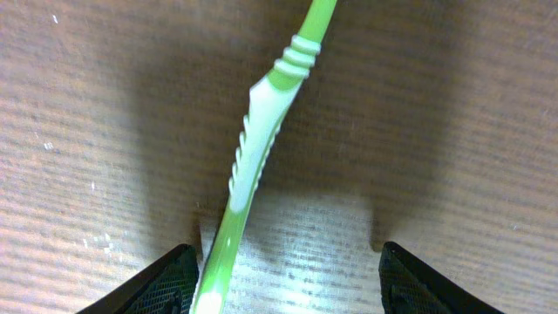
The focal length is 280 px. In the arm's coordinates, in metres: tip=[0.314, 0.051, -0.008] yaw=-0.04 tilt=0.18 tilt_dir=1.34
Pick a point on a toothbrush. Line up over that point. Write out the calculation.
Toothbrush: pixel (274, 91)
Spot straight below the gripper: (277, 249)
Error right in the image: about -0.001 m
Error up in the image: about 0.055 m
Image right, in the arm's axes = (cos(yaw), sin(yaw)) = (cos(-0.04), sin(-0.04)) = (0.999, -0.040)
Image up, in the arm's axes = (-sin(yaw), cos(yaw)) = (0.040, 0.999)
Move = error right * image right + error up * image up = -0.001 * (0.999, -0.040) + 0.055 * (0.040, 0.999) = (0.001, 0.055) m
Goal = tip + move = (0.314, 0.051) + (0.001, 0.055) = (0.315, 0.106) m
Distance to move = sqrt(0.001^2 + 0.055^2) = 0.055 m
Lined up already (within 0.02 m)? 0.055 >= 0.02, so no
